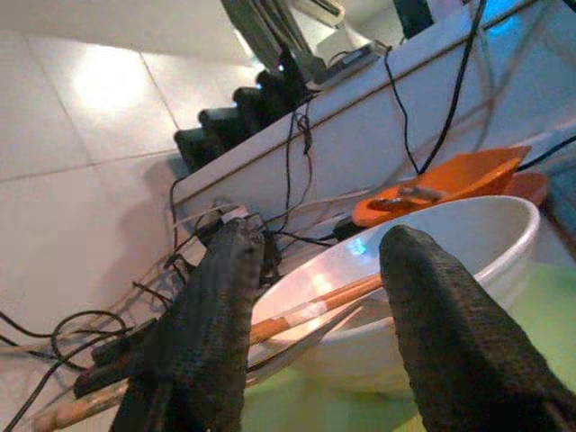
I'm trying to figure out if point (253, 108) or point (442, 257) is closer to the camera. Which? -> Point (442, 257) is nearer the lens.
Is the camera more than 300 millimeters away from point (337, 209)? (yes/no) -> Yes.
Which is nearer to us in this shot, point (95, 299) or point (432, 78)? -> Point (432, 78) is nearer.
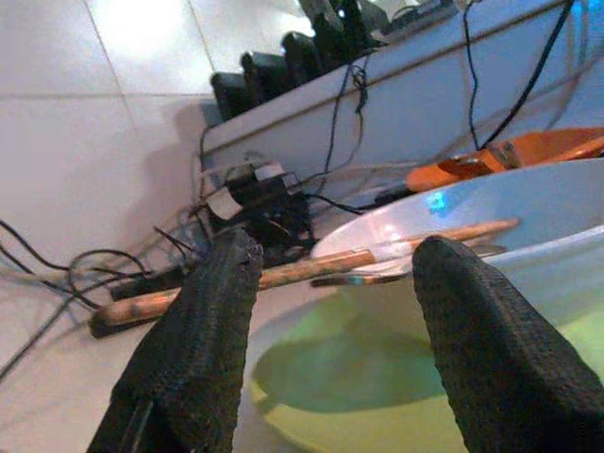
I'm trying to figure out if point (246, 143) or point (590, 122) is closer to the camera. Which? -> Point (590, 122) is nearer the lens.
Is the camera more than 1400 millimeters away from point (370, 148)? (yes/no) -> No.
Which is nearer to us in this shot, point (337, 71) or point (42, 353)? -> Point (42, 353) is nearer.
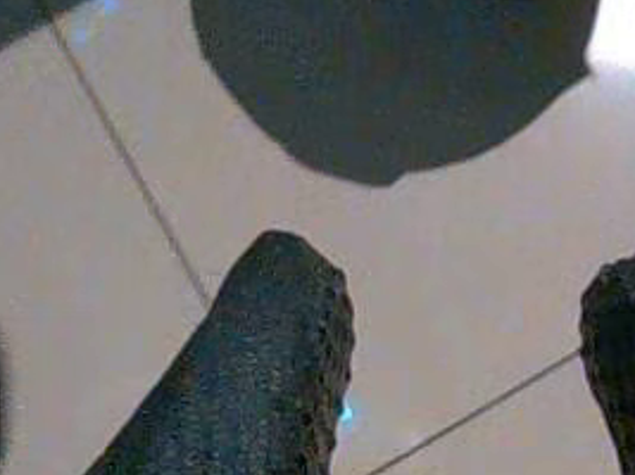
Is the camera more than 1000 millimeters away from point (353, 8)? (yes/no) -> No.
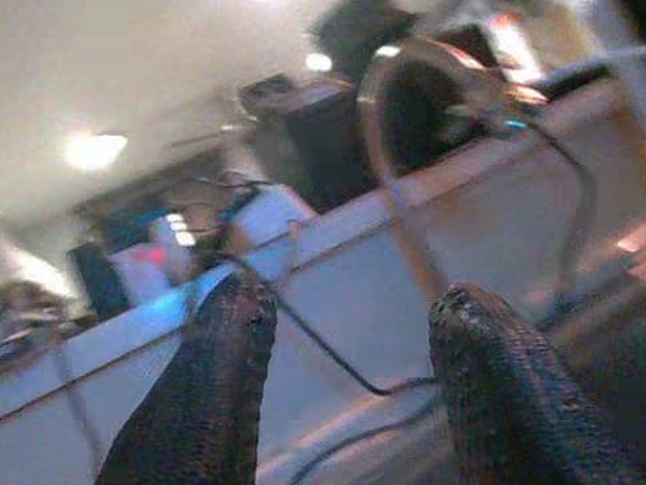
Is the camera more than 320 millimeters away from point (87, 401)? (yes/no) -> Yes.
